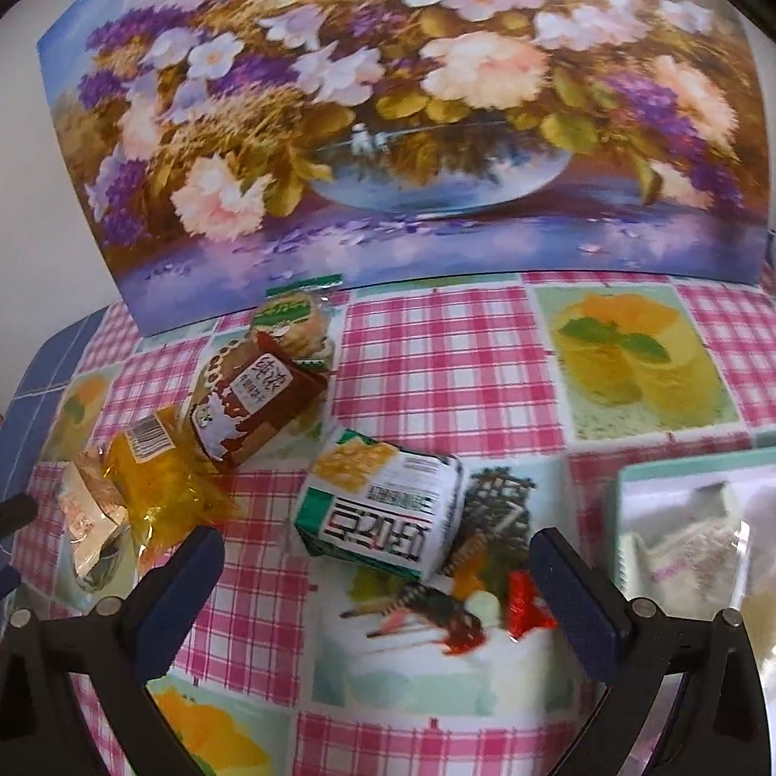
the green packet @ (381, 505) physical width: 68 mm
